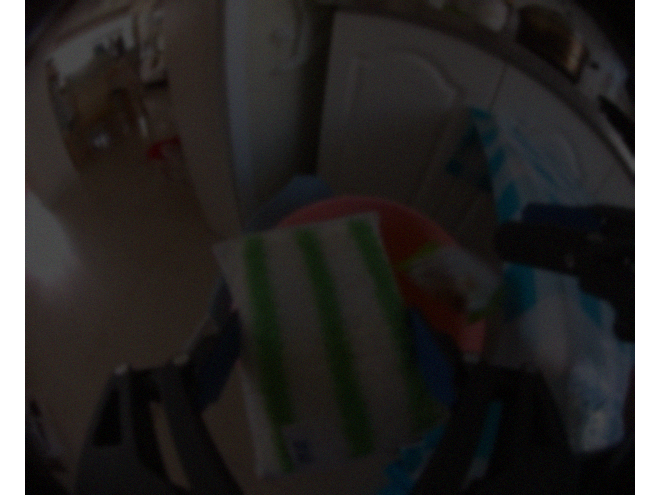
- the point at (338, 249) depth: 4.8 inches
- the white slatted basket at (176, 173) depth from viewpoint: 34.5 inches
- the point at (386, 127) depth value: 20.8 inches
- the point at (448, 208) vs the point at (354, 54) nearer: the point at (354, 54)
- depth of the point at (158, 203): 35.6 inches
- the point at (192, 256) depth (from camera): 29.7 inches
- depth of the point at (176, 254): 29.5 inches
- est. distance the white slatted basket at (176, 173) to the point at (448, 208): 43.5 inches
